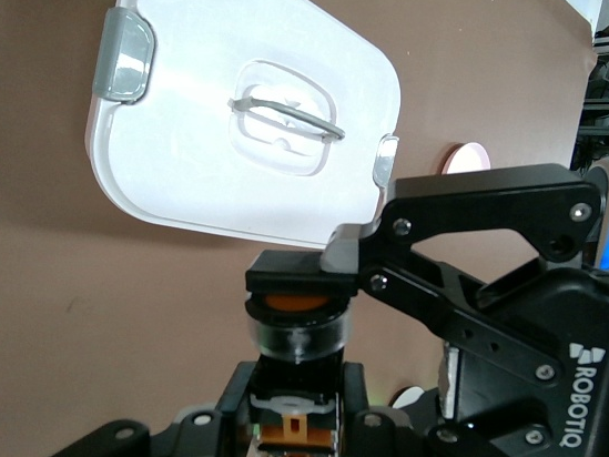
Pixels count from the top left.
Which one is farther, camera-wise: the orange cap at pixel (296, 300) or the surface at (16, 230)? I think the surface at (16, 230).
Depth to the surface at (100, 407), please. It's roughly 51.7 centimeters from the lens.
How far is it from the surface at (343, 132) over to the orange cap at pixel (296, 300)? About 33.0 centimeters apart.
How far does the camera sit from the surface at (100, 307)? The camera is 49.5 centimeters from the surface at (100, 307).
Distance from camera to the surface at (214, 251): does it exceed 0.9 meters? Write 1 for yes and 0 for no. 0
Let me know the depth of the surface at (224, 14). That's 36.5 centimeters.
